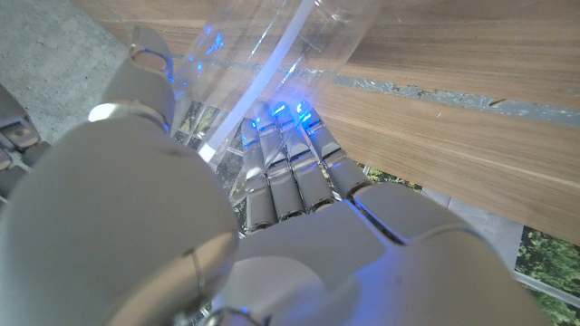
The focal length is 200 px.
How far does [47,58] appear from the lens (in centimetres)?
58.8

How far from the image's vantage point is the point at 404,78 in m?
0.205

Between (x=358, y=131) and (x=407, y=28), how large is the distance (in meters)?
0.194

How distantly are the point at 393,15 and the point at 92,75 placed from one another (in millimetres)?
900

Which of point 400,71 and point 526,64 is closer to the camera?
point 526,64

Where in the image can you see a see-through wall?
[299,26]

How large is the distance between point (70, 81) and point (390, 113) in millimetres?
913

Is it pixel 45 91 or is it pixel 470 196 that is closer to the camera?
pixel 470 196

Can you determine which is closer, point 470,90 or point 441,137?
point 470,90

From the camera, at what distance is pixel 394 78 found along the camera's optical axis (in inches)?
8.32

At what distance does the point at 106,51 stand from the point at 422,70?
907 millimetres

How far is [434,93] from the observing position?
203 millimetres

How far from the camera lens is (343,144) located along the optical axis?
0.434 meters

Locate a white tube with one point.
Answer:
[258,77]

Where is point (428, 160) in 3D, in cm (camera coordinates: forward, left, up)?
(31.2, -21.9, 1.0)

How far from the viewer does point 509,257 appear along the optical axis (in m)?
0.323

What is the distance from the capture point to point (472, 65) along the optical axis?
0.529ft

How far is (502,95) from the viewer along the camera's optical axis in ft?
0.556

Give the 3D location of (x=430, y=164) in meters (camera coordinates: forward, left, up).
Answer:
(0.318, -0.227, 0.005)
